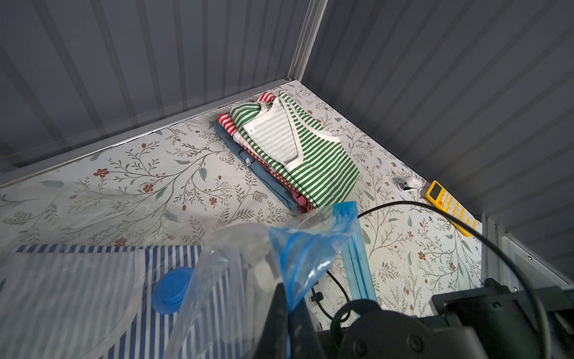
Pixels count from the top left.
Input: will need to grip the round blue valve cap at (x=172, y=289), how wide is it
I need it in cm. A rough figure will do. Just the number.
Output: 4
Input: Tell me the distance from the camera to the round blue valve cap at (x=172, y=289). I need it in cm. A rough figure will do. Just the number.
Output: 26
